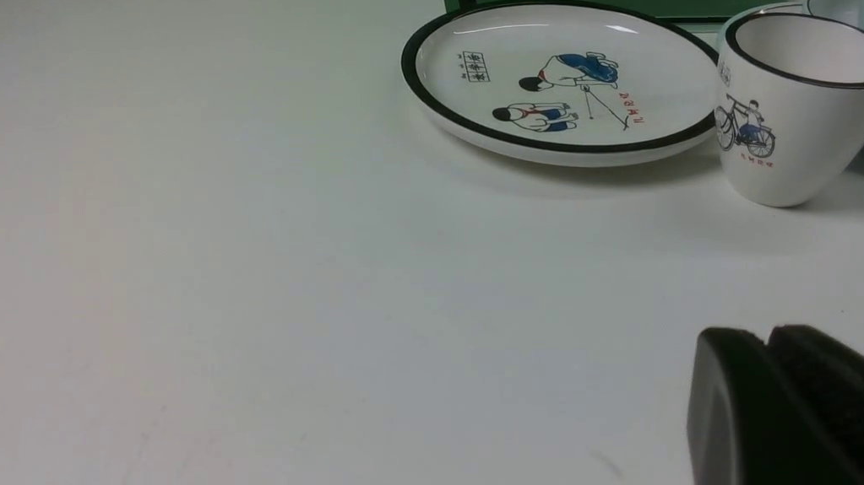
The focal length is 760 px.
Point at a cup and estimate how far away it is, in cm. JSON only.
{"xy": [815, 61], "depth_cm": 36.7}
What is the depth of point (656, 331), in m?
0.30
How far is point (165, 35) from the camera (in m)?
0.49
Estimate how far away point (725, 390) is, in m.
0.10
